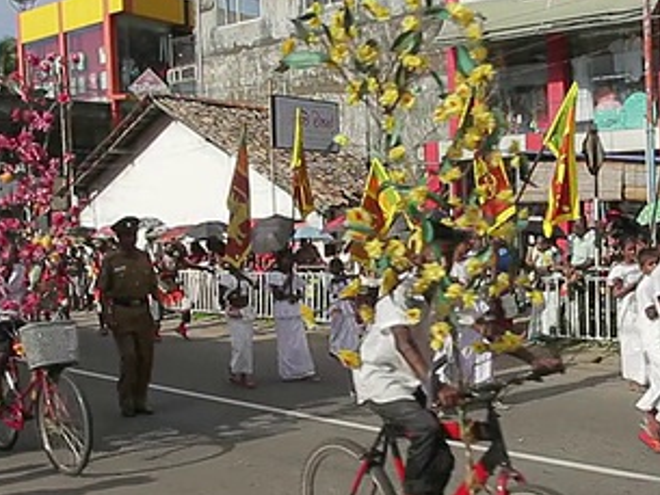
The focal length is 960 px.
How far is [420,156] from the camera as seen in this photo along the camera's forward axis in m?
4.30

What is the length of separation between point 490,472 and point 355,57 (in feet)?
5.93

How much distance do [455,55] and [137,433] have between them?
578cm

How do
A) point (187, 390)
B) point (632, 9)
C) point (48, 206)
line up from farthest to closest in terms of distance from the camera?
point (632, 9)
point (187, 390)
point (48, 206)

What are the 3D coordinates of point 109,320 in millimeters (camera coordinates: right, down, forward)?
(-2103, 721, 9691)

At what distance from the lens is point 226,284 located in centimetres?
1197

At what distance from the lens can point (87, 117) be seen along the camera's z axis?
35390mm

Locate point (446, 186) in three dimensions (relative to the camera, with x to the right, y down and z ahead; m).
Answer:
(0.50, -0.26, 4.09)

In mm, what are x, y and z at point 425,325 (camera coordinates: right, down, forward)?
(413, 337, 4135)

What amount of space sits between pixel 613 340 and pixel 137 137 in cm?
1884

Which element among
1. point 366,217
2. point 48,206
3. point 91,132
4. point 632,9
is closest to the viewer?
point 366,217

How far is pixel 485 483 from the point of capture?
12.4 feet

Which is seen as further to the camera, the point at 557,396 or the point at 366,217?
the point at 557,396

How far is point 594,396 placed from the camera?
943 cm

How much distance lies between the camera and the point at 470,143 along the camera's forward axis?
12.9ft

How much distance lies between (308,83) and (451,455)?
24075 millimetres

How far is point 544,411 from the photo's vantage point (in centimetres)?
876

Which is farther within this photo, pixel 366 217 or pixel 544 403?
pixel 544 403

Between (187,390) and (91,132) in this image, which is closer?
(187,390)

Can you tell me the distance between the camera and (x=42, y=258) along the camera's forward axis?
27.3 ft

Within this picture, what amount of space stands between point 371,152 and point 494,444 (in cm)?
137

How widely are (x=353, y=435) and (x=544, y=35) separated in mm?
14189

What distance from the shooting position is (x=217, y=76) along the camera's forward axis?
3203 cm
